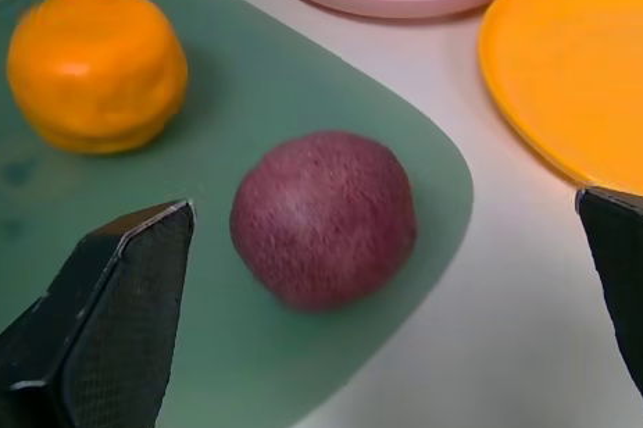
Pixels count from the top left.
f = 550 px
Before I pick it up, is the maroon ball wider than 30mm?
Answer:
yes
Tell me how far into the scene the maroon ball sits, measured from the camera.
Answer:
about 168mm
